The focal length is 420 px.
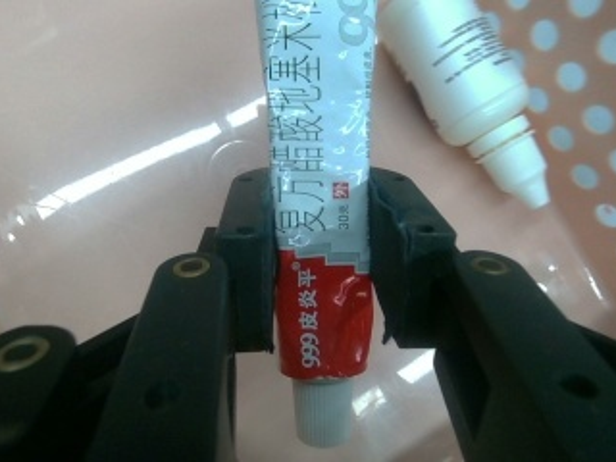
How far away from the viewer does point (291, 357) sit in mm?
98

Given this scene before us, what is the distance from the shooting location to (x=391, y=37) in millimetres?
140

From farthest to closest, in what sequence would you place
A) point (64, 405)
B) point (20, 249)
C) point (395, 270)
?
point (20, 249), point (395, 270), point (64, 405)

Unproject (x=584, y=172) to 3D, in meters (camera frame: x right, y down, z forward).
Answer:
(0.091, -0.019, 0.139)

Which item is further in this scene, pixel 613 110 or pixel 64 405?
pixel 613 110

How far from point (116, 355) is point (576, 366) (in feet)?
0.229

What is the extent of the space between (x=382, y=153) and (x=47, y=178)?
119 mm

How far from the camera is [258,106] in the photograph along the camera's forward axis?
0.152 metres

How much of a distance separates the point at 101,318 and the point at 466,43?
5.86 inches

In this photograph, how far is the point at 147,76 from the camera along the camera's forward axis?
150mm

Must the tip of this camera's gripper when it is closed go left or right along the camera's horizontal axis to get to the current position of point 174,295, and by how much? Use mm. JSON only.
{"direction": "left", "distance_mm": 24}

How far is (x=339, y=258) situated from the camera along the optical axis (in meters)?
0.096

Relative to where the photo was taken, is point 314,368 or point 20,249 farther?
point 20,249

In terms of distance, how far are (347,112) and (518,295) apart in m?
0.049

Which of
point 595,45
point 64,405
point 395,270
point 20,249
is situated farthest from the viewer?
point 20,249

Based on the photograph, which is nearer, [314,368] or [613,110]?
[314,368]

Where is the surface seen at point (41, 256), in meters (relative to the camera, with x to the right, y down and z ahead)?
(-0.091, 0.009, 0.140)

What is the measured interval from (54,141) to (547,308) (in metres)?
0.155

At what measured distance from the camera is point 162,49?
0.496 feet

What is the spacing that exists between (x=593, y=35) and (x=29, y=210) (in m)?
0.181

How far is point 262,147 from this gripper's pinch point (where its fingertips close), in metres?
0.053

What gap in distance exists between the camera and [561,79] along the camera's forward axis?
12.9cm

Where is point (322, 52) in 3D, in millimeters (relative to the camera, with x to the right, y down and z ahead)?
(3, -37, 87)

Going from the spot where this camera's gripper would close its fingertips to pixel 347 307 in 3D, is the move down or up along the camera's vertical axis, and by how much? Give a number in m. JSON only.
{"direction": "down", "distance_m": 0.022}

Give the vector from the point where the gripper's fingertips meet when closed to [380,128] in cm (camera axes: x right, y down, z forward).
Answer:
(2.5, -3.4, 4.8)

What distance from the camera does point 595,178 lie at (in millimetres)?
136

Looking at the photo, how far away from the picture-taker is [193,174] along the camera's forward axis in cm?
14.8
